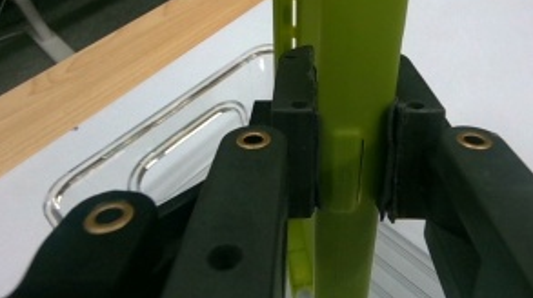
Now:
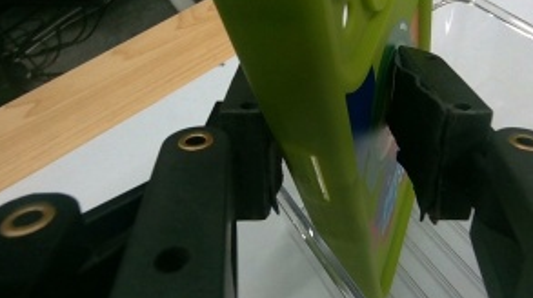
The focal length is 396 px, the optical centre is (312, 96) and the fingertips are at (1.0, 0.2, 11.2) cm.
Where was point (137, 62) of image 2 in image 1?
out of view
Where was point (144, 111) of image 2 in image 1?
out of view
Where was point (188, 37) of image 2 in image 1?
[43, 102]
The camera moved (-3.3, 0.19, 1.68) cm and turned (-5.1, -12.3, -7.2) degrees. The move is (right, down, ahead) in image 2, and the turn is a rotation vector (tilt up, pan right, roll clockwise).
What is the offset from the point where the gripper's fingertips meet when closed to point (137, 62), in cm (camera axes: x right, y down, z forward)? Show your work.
In image 1: out of view, so can't triangulate
Depth by eye ≈ 29.0 cm
Right of the camera = (x − centre x) × depth ÷ focal length = (137 − 312) × 29.0 ÷ 396 = -12.8 cm
Down from the camera = (y − centre y) × depth ÷ focal length = (62 − 96) × 29.0 ÷ 396 = -2.5 cm
Offset = (right, down, depth) − fingertips = (-12.8, -2.5, 29.0) − (1.0, 0.2, 11.2) = (-13.8, -2.7, 17.8) cm
Between the fingers? no
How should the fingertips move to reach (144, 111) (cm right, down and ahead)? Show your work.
In image 1: out of view, so can't triangulate
Depth by eye ≈ 23.2 cm
Right of the camera = (x − centre x) × depth ÷ focal length = (144 − 312) × 23.2 ÷ 396 = -9.8 cm
Down from the camera = (y − centre y) × depth ÷ focal length = (111 − 96) × 23.2 ÷ 396 = 0.9 cm
Offset = (right, down, depth) − fingertips = (-9.8, 0.9, 23.2) − (1.0, 0.2, 11.2) = (-10.8, 0.7, 12.0) cm
Between the fingers? no
